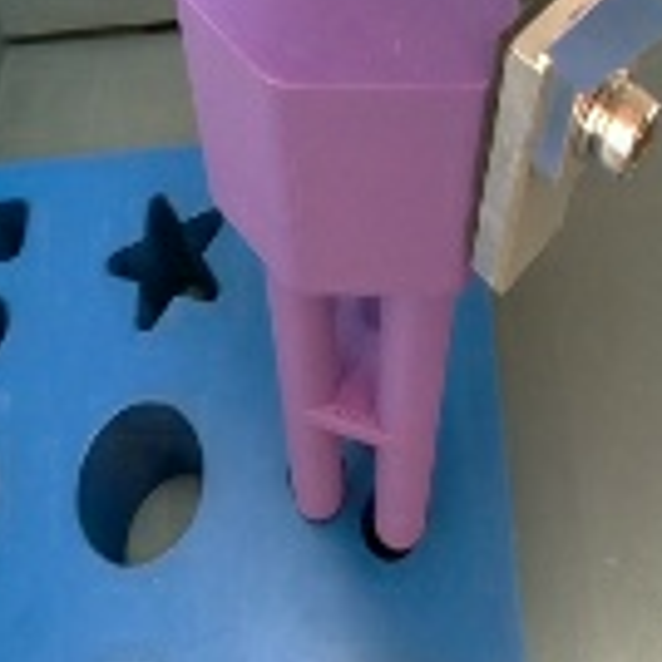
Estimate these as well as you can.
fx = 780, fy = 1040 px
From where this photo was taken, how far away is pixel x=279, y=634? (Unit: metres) 0.236 metres
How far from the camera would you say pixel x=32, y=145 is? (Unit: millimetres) 389 millimetres
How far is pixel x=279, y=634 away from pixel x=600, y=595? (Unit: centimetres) 12.0 centimetres
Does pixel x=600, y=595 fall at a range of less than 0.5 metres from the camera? yes
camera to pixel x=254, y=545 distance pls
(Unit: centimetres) 24.7 centimetres
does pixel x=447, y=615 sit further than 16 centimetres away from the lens yes
